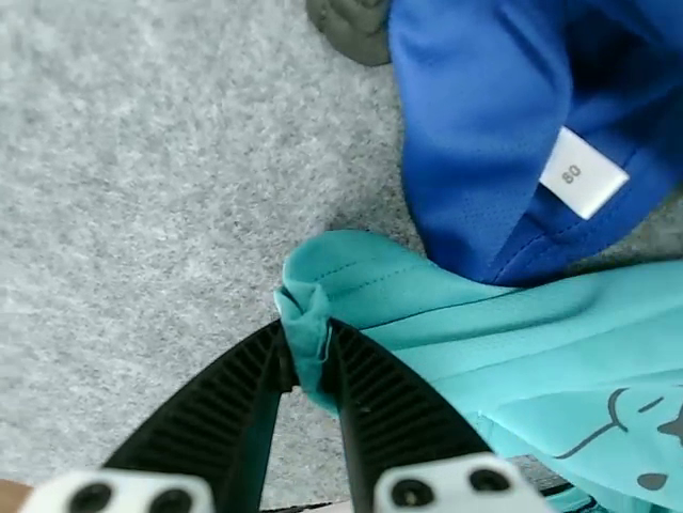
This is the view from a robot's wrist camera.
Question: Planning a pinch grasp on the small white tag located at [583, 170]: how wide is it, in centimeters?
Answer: roughly 1.7 cm

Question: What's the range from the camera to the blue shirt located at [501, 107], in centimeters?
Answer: The camera is 11.3 cm from the blue shirt located at [501, 107].

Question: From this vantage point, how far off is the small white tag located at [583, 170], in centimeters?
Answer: 11.5 cm from the camera.

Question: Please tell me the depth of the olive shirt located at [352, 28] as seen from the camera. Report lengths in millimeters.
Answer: The olive shirt located at [352, 28] sits about 104 mm away.

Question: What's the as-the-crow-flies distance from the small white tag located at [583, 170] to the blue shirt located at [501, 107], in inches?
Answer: Around 1.0 in.

